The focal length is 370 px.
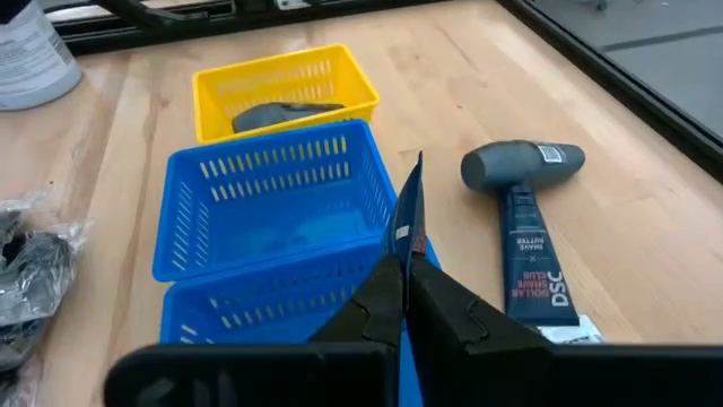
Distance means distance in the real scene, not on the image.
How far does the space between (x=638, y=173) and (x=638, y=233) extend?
0.07 metres

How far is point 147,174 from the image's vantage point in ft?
1.12

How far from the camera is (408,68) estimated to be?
44.4 centimetres

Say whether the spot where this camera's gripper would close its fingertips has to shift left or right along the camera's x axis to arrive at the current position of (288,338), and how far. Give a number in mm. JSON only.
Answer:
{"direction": "left", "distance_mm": 59}

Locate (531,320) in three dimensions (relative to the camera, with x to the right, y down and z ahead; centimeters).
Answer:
(10.9, 7.4, 23.5)

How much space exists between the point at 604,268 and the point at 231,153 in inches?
11.48

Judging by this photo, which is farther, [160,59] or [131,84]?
[160,59]

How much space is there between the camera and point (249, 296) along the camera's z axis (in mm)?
218

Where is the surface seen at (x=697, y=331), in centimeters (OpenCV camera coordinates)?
(21.5, 8.1, 23.2)

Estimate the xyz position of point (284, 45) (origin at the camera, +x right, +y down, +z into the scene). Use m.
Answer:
(-0.107, -0.216, 0.492)

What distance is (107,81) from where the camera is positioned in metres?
0.45

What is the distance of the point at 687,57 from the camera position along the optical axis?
1987 mm

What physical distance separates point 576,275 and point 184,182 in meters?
0.29

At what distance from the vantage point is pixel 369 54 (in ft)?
1.54

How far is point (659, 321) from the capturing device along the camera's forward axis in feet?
0.78

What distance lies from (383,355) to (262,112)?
31.6 centimetres

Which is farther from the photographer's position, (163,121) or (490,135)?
(163,121)

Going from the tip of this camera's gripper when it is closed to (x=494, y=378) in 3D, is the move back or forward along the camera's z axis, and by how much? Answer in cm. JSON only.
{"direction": "back", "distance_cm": 6.2}

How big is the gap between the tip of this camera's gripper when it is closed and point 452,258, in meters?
0.18

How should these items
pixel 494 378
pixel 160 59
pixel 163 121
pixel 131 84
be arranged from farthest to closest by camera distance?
1. pixel 160 59
2. pixel 131 84
3. pixel 163 121
4. pixel 494 378

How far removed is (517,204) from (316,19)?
0.42m

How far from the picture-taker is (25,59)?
1.267ft

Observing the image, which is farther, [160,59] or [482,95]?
[160,59]

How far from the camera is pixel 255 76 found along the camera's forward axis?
0.36 meters

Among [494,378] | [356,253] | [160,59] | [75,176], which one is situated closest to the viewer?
[494,378]

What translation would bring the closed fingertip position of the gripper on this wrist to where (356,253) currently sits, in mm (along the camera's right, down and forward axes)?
(-14, 10, 109)

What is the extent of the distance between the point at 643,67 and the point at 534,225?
227.6 centimetres
